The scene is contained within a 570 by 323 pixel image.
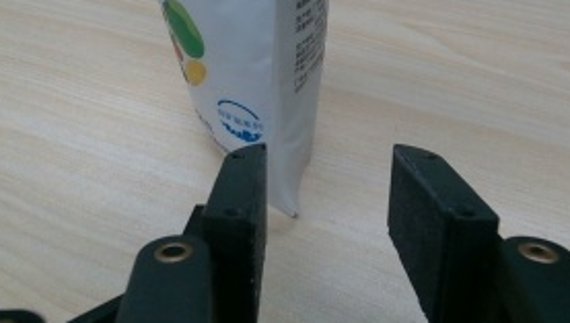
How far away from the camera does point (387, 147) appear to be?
20.0 centimetres

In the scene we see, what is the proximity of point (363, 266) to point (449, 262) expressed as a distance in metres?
0.090

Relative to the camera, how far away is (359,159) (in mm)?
195

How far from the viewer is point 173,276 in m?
0.065

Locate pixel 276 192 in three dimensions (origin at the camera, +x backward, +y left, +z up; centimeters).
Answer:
(-16.9, 0.3, -1.2)

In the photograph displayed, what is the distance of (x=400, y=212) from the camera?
98mm

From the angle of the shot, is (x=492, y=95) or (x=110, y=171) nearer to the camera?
(x=110, y=171)

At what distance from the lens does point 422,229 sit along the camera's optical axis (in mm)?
84

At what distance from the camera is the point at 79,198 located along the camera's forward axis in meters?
0.181

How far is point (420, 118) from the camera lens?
0.697 feet

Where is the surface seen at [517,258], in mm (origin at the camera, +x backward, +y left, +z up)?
(-68, -36, -15)

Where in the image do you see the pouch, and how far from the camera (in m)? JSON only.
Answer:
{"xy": [256, 19], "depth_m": 0.116}

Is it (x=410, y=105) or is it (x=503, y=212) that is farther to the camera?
(x=410, y=105)

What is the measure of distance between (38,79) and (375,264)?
0.622ft

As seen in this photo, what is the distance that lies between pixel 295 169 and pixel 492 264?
10.4 centimetres

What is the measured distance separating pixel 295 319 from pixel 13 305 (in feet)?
0.314

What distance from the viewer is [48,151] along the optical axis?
0.649ft

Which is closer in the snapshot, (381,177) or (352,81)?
(381,177)
